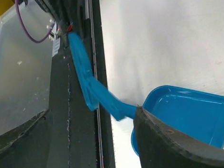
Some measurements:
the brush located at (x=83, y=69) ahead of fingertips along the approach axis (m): 0.09
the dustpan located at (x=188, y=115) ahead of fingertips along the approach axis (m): 0.07
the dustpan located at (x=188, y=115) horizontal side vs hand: right
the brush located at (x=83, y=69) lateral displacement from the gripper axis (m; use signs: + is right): -0.01
